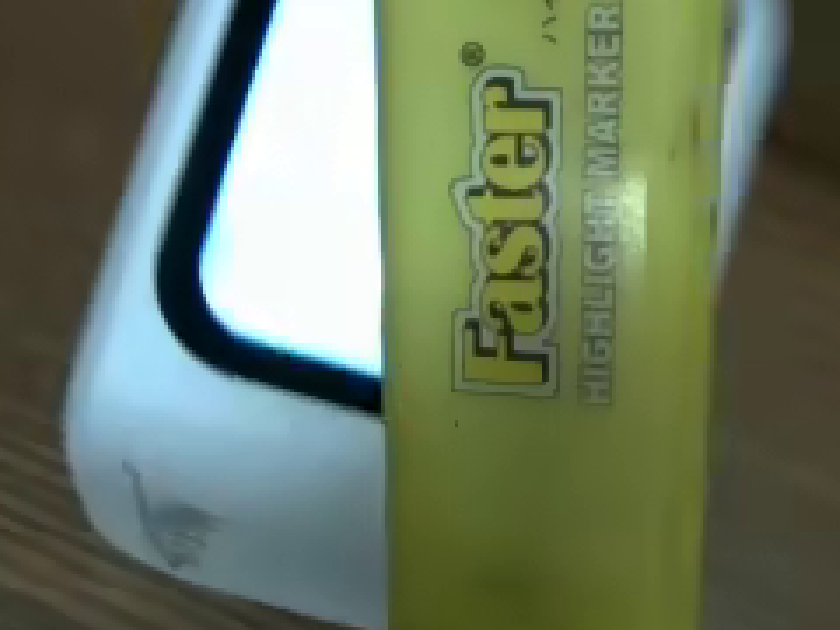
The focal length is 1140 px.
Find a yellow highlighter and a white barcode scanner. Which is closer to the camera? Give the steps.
Yellow highlighter: pixel (544, 274), depth ≈ 7.9 cm
White barcode scanner: pixel (243, 432), depth ≈ 17.3 cm
Compare the depths: 7.9 < 17.3
Answer: yellow highlighter
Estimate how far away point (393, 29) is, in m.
0.08
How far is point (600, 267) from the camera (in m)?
0.08
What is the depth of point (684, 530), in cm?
8.4
